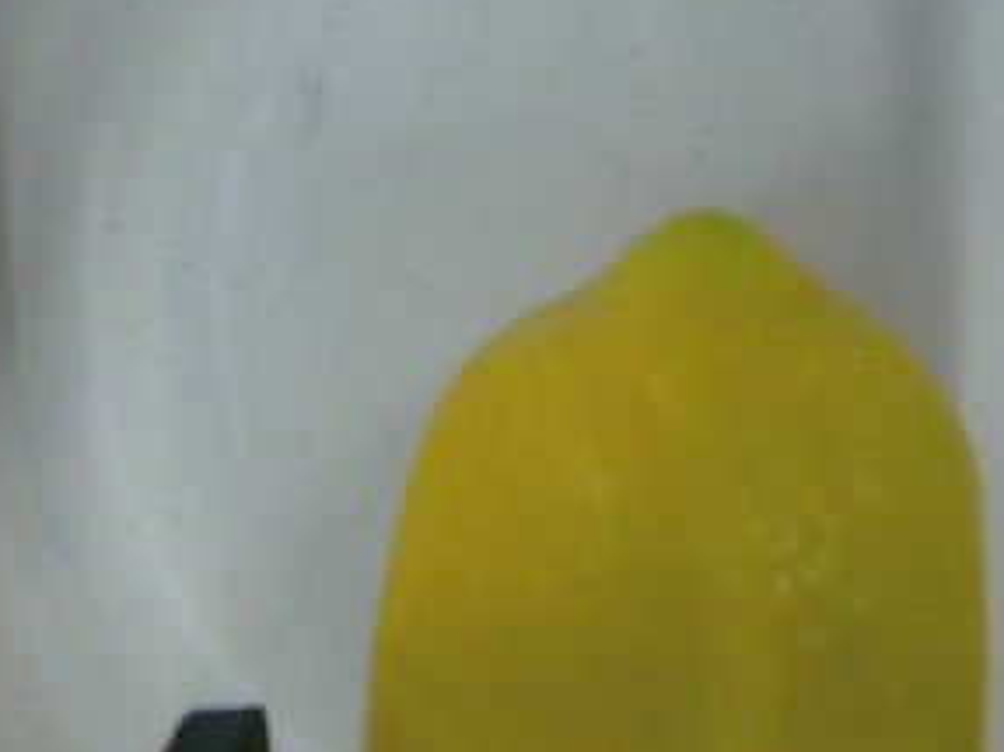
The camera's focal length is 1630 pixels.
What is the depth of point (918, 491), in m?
0.14
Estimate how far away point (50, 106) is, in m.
0.18
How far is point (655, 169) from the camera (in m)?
0.18
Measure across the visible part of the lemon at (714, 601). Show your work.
Physical size ≈ 5.5 cm
Endpoints: (383, 601), (984, 601)
Size in pixels = 984 - 383 = 601 px
